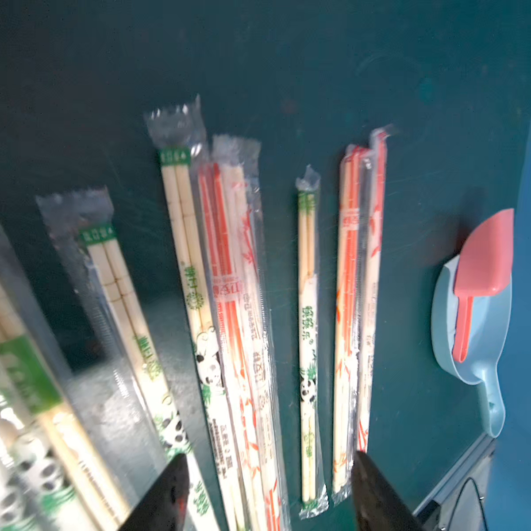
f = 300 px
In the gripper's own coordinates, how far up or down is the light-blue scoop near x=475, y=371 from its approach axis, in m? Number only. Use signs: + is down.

0.139

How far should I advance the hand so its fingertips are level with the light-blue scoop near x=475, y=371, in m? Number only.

0.180

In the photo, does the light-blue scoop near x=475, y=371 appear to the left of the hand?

no

